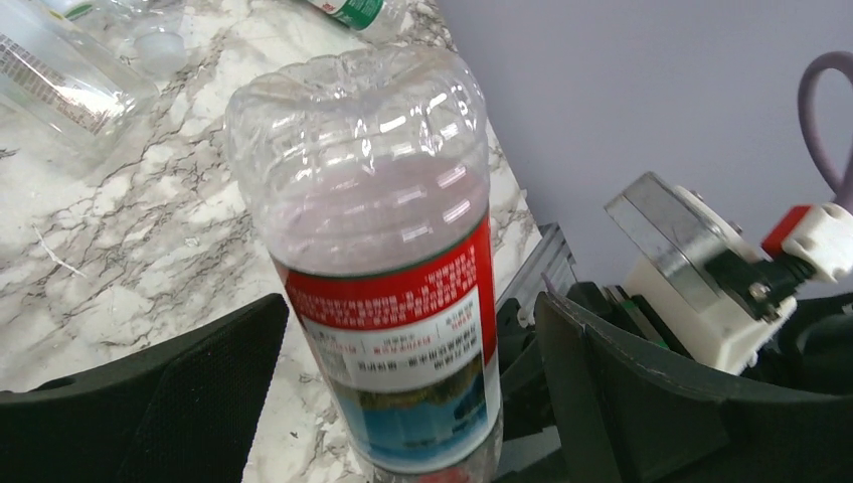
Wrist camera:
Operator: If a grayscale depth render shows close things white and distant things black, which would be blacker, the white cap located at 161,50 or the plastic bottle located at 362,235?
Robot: The white cap
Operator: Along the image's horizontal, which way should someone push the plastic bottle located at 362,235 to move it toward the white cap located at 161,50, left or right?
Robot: Left
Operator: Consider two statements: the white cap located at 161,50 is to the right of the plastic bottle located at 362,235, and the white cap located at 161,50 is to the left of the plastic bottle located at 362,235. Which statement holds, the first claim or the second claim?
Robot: The second claim
